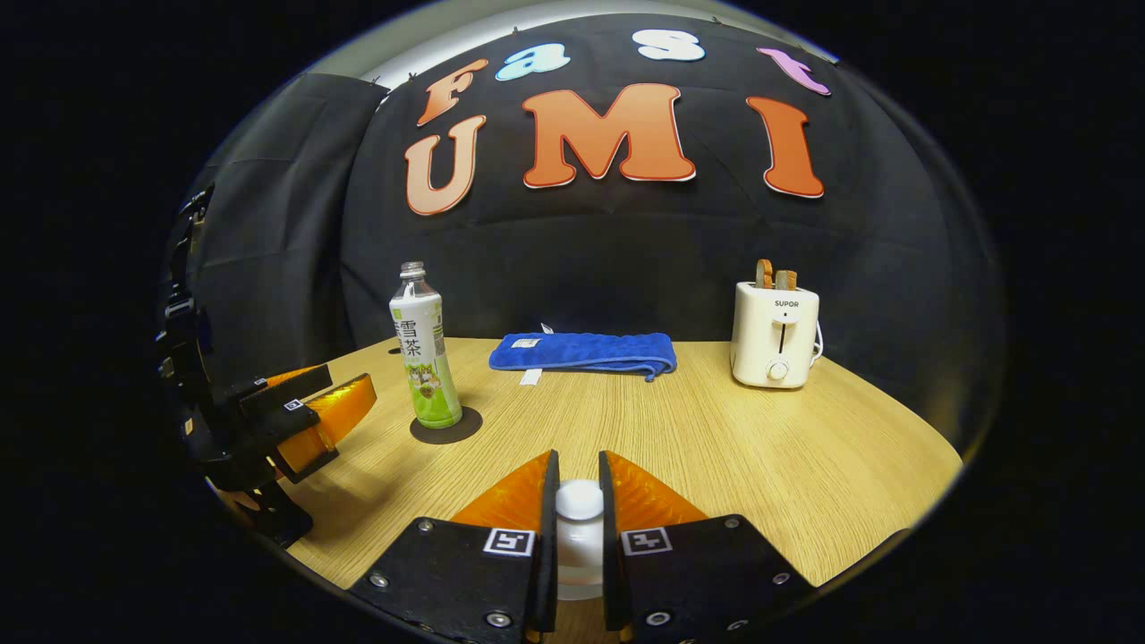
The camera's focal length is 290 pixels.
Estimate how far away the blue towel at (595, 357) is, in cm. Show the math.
Actual span: about 35.4 cm
Endpoints: (490, 357), (675, 357)
Span in the image = 675 - 490 = 185 px
Distance from the camera = focal length * actual span / span in the image = 290 * 35.4 / 185 = 55.5 cm
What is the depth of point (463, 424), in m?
0.32
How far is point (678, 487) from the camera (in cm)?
20.0
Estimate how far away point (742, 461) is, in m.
0.22
